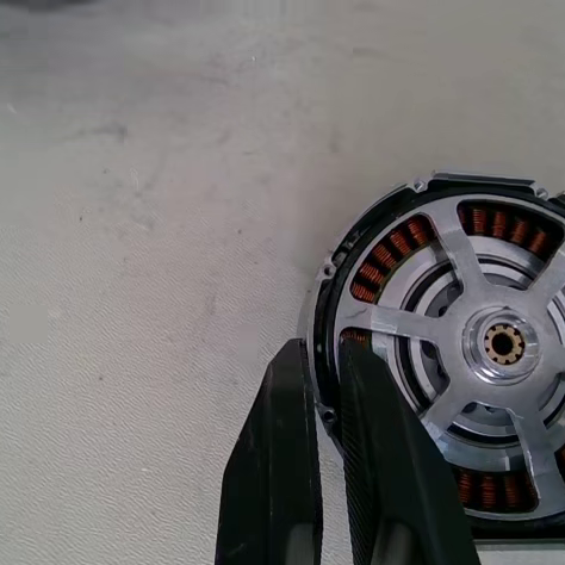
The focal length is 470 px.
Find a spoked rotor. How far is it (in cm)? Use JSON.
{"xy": [503, 346], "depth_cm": 10.1}
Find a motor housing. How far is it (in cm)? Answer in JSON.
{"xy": [396, 255], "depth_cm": 11.1}
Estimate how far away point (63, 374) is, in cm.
14.1
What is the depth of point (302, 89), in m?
0.17
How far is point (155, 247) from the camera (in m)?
0.15
